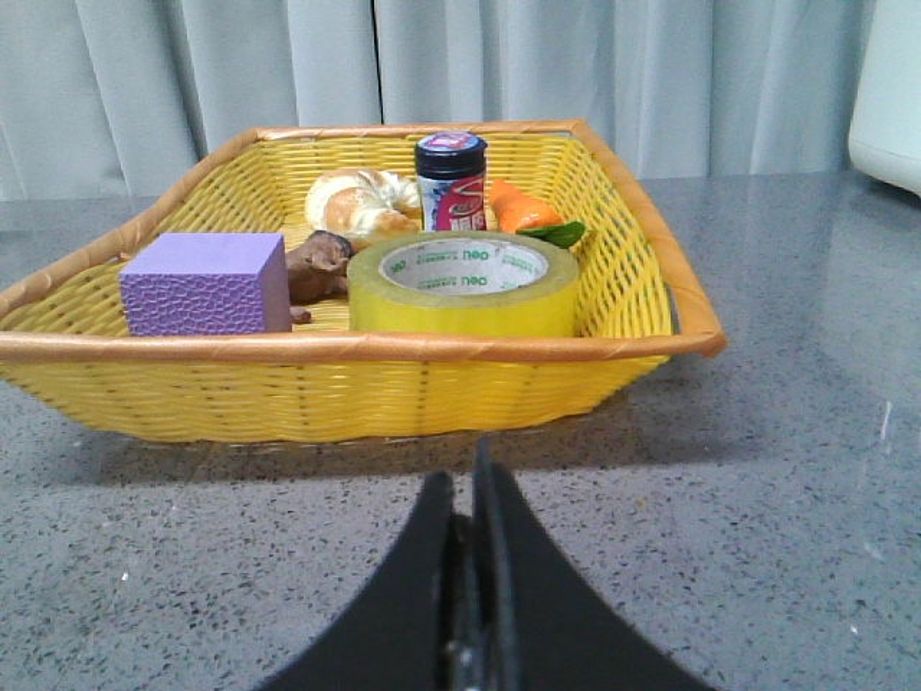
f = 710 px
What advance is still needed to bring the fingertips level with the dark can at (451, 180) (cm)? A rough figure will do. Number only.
37
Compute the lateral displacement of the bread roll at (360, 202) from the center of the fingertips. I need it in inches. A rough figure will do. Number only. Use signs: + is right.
-3
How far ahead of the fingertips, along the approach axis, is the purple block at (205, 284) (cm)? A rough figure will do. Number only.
20
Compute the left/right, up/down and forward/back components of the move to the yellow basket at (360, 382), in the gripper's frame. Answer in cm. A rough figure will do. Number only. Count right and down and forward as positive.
-4, 4, 15
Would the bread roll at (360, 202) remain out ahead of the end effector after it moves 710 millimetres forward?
no
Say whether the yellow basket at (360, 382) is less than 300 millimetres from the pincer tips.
yes
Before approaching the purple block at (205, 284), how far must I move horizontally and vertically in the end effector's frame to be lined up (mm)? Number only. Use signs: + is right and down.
-114, 20
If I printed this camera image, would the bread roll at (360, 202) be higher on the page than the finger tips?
yes
